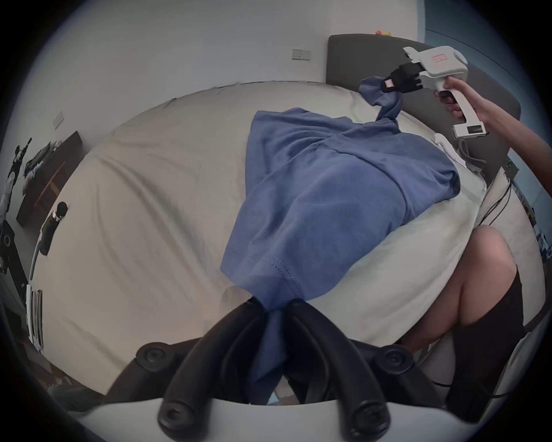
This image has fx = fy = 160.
(1) What's the camera-distance offset of pixel column 190, row 95 beyond pixel column 279, row 219? Report lengths in meters. A rough figure will do.
Solution: 0.66
(2) How far does pixel column 161, row 298 sit from pixel column 279, row 219? Report lengths in meters. A rough figure will do.
Solution: 0.14
(3) Checking: how far is pixel column 161, row 298 from my camera right now? Report lengths in meters. A rough figure will do.
Solution: 0.12
(4) For this image, determine the depth of pixel column 350, row 297. Report lengths in meters. A rough figure will do.
Solution: 0.12
(5) How far is pixel column 243, row 227 from me, looking through this camera? Report lengths in meters. A rough figure will do.
Solution: 0.15
(6) How far from pixel column 350, row 297 is pixel column 190, row 95? Report lengths in meters. A rough figure will do.
Solution: 1.33
